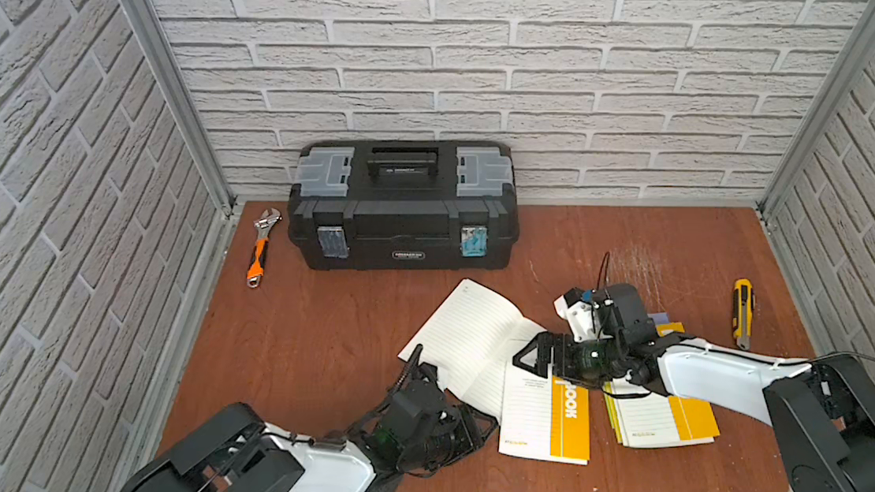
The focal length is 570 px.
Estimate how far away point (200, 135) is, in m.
1.11
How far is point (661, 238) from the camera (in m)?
1.18
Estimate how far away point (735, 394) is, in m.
0.58
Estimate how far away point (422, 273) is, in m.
1.10
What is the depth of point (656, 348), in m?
0.70
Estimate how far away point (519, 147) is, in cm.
115.8
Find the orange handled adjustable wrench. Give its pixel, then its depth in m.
(257, 262), 1.108 m
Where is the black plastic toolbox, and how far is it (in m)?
(354, 204), 0.980 m
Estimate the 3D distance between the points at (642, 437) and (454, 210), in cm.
47.3
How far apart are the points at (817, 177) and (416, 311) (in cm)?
81.8
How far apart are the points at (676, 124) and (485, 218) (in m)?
0.45
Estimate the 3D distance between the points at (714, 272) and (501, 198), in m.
0.46
